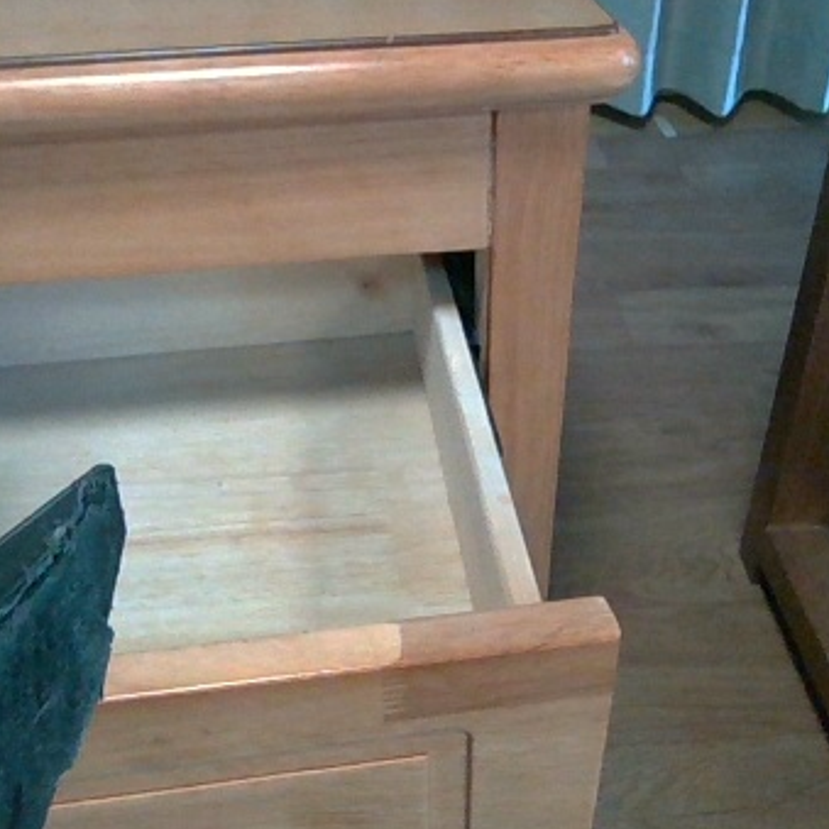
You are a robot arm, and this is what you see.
1. Please say distance from gripper finger tip until the drawer at pixel (343,663).
A: 0.044 metres B: 0.084 metres C: 0.161 metres D: 0.023 metres
C
